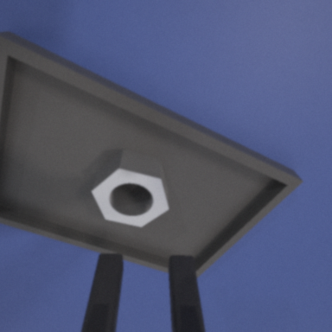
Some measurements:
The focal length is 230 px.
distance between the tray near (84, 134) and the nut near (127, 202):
0.049 m.
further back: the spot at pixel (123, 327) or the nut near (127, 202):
The spot at pixel (123, 327).
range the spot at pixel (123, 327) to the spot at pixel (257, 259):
0.185 m.
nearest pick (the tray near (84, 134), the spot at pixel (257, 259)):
The tray near (84, 134).
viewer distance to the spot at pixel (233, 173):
0.143 m.
